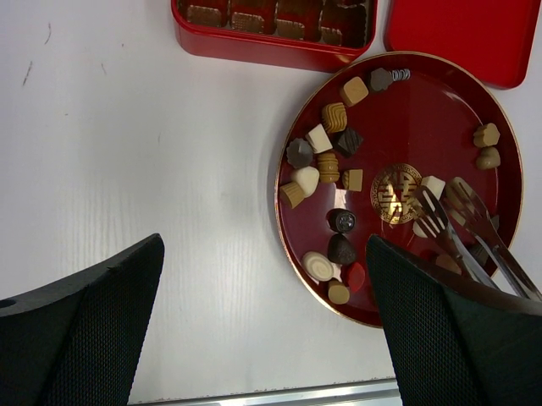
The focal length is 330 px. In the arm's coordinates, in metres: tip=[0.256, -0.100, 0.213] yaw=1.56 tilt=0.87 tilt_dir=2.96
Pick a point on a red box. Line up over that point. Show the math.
Red box: at (218, 41)
Spot straight below the gripper: (226, 217)
Error right in the image ~ -0.011 m
Error up in the image ~ 0.160 m
Image right, in the arm's axes = (cos(yaw), sin(yaw)) = (cos(1.56), sin(1.56)) = (0.011, 1.000)
Image up, in the arm's axes = (-sin(yaw), cos(yaw)) = (-1.000, 0.011)
Move = error right * image right + error up * image up = -0.011 * (0.011, 1.000) + 0.160 * (-1.000, 0.011) = (-0.160, -0.009) m
Goal = tip + move = (0.256, -0.100) + (-0.160, -0.009) = (0.096, -0.109) m
Distance to move = sqrt((-0.160)**2 + (-0.009)**2) = 0.160 m
Lined up already (within 0.02 m)? 0.160 >= 0.02, so no
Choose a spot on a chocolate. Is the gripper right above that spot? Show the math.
Chocolate: at (341, 219)
Spot straight below the gripper: (226, 217)
Error right in the image ~ 0.121 m
Error up in the image ~ -0.002 m
Image right, in the arm's axes = (cos(yaw), sin(yaw)) = (cos(1.56), sin(1.56)) = (0.011, 1.000)
Image up, in the arm's axes = (-sin(yaw), cos(yaw)) = (-1.000, 0.011)
Move = error right * image right + error up * image up = 0.121 * (0.011, 1.000) + (-0.002) * (-1.000, 0.011) = (0.003, 0.121) m
Goal = tip + move = (0.256, -0.100) + (0.003, 0.121) = (0.259, 0.021) m
Distance to move = sqrt(0.003**2 + 0.121**2) = 0.121 m
Lined up (within 0.02 m)? 0.121 >= 0.02, so no
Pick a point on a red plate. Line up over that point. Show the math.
Red plate: at (418, 124)
Spot straight below the gripper: (226, 217)
Error right in the image ~ 0.220 m
Error up in the image ~ 0.105 m
Image right, in the arm's axes = (cos(yaw), sin(yaw)) = (cos(1.56), sin(1.56)) = (0.011, 1.000)
Image up, in the arm's axes = (-sin(yaw), cos(yaw)) = (-1.000, 0.011)
Move = error right * image right + error up * image up = 0.220 * (0.011, 1.000) + 0.105 * (-1.000, 0.011) = (-0.103, 0.221) m
Goal = tip + move = (0.256, -0.100) + (-0.103, 0.221) = (0.153, 0.121) m
Distance to move = sqrt((-0.103)**2 + 0.221**2) = 0.244 m
Lined up already (within 0.02 m)? 0.244 >= 0.02, so no
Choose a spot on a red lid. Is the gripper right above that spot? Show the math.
Red lid: at (486, 35)
Spot straight below the gripper: (226, 217)
Error right in the image ~ 0.308 m
Error up in the image ~ 0.215 m
Image right, in the arm's axes = (cos(yaw), sin(yaw)) = (cos(1.56), sin(1.56)) = (0.011, 1.000)
Image up, in the arm's axes = (-sin(yaw), cos(yaw)) = (-1.000, 0.011)
Move = error right * image right + error up * image up = 0.308 * (0.011, 1.000) + 0.215 * (-1.000, 0.011) = (-0.212, 0.310) m
Goal = tip + move = (0.256, -0.100) + (-0.212, 0.310) = (0.044, 0.210) m
Distance to move = sqrt((-0.212)**2 + 0.310**2) = 0.376 m
Lined up (within 0.02 m)? 0.376 >= 0.02, so no
